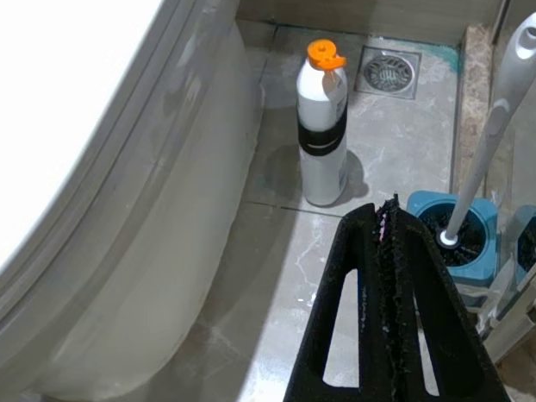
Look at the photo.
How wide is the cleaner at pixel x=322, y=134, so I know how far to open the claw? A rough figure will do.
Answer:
Roughly 2 inches.
